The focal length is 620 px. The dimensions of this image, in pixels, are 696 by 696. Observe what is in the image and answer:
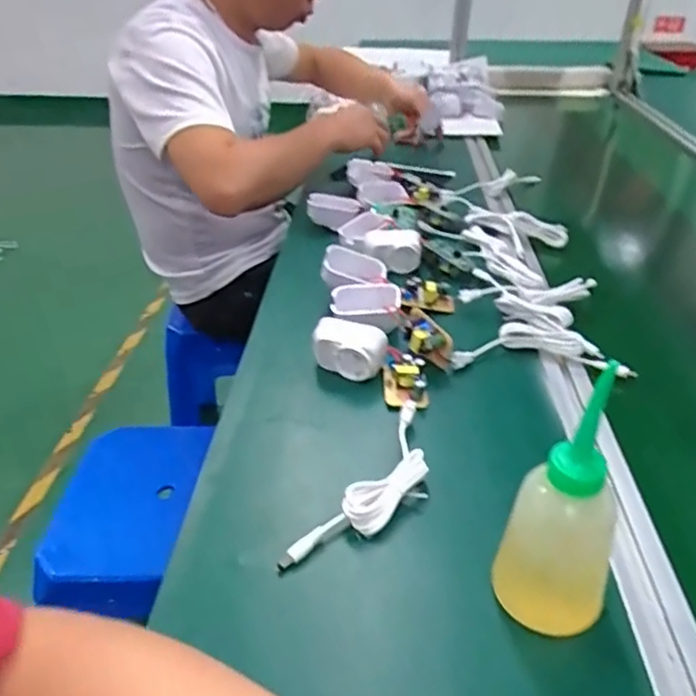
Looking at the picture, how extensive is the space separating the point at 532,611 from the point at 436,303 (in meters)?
0.384

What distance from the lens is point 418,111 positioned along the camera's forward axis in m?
1.245

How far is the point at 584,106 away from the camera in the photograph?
1.867 metres

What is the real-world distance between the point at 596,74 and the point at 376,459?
5.439 feet

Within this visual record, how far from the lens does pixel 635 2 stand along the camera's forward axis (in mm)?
1638

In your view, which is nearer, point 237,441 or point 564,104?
point 237,441

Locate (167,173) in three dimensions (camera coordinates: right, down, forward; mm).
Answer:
(-307, -297, 1054)

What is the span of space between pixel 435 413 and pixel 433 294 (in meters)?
0.176

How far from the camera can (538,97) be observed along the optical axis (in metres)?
1.750

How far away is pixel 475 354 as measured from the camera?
617 millimetres

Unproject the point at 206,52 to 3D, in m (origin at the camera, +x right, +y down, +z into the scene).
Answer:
(-0.238, -0.498, 1.045)

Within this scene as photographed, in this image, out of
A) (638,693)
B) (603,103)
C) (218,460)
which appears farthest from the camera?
(603,103)

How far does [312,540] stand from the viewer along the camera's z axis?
1.405ft

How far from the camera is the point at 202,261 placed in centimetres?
116.1

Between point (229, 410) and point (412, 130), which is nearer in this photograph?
point (229, 410)

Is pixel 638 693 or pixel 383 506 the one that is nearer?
pixel 638 693

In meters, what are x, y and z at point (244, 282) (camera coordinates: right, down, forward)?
(-0.196, -0.125, 1.174)

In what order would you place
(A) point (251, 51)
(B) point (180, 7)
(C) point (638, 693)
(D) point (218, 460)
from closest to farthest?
(C) point (638, 693)
(D) point (218, 460)
(B) point (180, 7)
(A) point (251, 51)

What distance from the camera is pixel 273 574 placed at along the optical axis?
0.414 m

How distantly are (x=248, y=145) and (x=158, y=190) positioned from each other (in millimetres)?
315

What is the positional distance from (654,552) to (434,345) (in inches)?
9.93

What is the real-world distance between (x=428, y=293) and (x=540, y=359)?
14.3cm

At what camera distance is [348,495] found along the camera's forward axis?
0.443 m
